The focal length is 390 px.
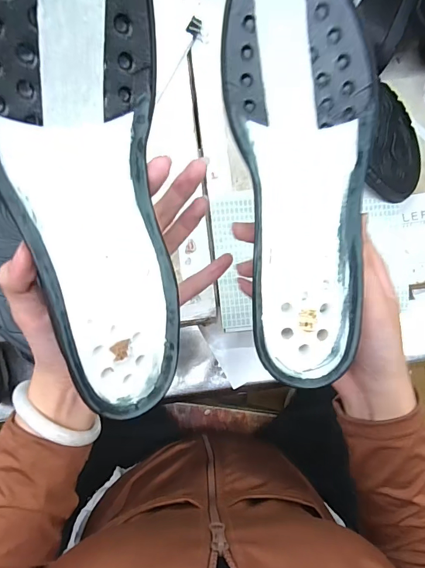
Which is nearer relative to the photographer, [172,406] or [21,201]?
[21,201]

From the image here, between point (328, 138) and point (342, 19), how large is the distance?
0.216 feet

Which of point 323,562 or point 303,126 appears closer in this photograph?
point 323,562

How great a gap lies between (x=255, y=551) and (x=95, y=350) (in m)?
0.156

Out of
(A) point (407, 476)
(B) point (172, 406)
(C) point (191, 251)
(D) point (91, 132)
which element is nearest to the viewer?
(D) point (91, 132)

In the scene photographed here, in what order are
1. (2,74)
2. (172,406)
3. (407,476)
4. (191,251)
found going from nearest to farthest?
(2,74)
(407,476)
(191,251)
(172,406)

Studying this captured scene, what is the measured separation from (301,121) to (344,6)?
6.6 centimetres

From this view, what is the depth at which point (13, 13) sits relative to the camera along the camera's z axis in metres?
0.189

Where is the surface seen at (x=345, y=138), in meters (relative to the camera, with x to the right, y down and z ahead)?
(0.085, -0.091, 0.256)

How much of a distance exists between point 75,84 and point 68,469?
0.871ft

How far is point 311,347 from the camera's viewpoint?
0.233 metres

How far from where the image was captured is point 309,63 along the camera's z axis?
258mm

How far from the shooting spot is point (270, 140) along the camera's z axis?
262 millimetres

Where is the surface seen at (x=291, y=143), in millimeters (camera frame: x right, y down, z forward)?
(52, -89, 261)

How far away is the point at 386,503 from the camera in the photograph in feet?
0.980

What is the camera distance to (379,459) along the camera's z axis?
0.942 ft

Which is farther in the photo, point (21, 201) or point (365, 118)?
point (365, 118)

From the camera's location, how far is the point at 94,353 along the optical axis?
8.66 inches

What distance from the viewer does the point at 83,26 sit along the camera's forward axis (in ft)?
0.676

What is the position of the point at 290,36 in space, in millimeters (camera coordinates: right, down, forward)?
(49, -150, 258)

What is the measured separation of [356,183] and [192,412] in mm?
491

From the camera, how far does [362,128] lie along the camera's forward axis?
0.253 metres

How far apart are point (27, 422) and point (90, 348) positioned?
11.1cm
